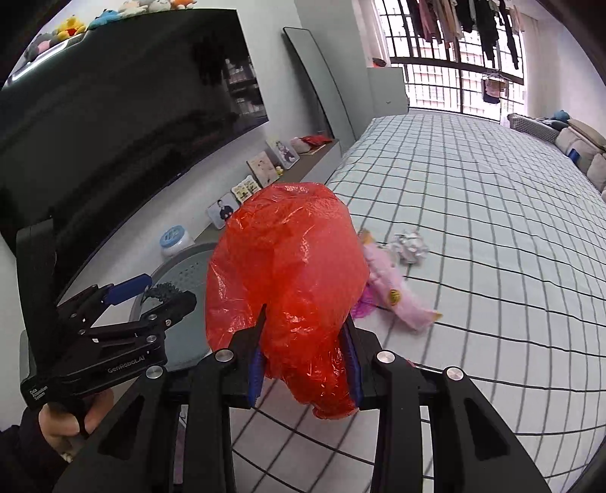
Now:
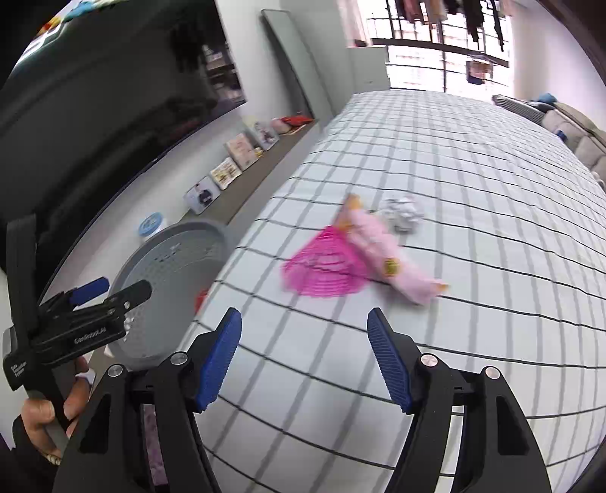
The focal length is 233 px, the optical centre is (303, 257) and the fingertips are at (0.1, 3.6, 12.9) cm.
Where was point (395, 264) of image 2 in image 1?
[398, 295]
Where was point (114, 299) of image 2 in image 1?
[153, 316]
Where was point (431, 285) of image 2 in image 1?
[426, 314]
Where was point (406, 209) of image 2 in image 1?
[413, 244]
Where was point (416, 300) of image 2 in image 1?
[414, 327]
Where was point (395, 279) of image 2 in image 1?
[398, 308]
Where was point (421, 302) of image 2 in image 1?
[418, 328]
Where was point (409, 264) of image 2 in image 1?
[410, 295]
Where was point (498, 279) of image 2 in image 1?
[492, 308]
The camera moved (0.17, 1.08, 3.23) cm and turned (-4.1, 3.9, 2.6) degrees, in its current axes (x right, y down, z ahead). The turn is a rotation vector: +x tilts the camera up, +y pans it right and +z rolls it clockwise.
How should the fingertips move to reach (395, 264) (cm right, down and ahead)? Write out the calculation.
Match in image 1: (398, 295)
Lens distortion: too large to triangulate
Estimated depth ≈ 16.5 cm
Right of the camera ≈ 6.9 cm
Down from the camera ≈ 0.5 cm
Offset = (right, down, depth) - fingertips = (6.9, 0.5, 16.5) - (0.1, 3.6, 12.9) = (6.8, -3.1, 3.6) cm
Between the fingers? no
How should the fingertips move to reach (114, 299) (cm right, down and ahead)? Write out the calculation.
Match in image 1: (153, 316)
Lens distortion: too large to triangulate
Estimated depth ≈ 13.2 cm
Right of the camera ≈ -14.5 cm
Down from the camera ≈ 3.2 cm
Offset = (right, down, depth) - fingertips = (-14.5, 3.2, 13.2) - (0.1, 3.6, 12.9) = (-14.6, -0.4, 0.3) cm
Between the fingers? no
